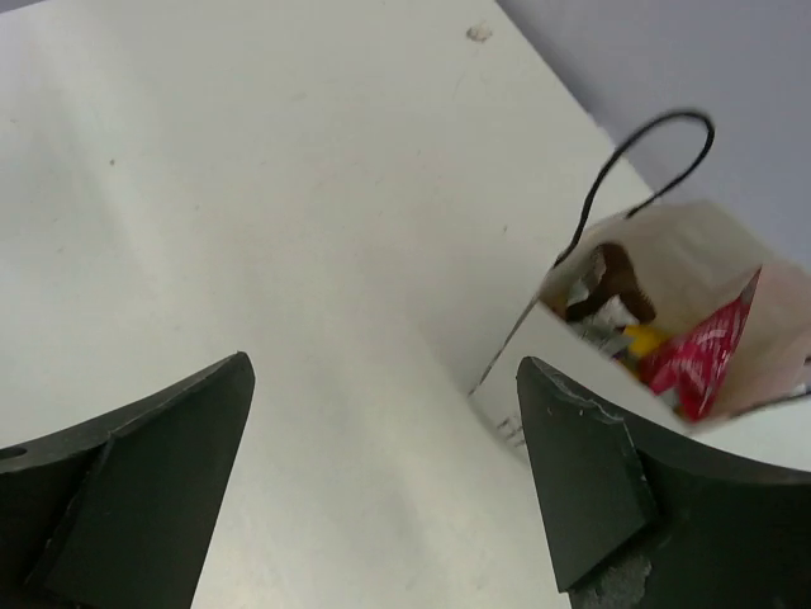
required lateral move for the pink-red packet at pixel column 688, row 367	right
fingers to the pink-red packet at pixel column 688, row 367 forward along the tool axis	6 cm
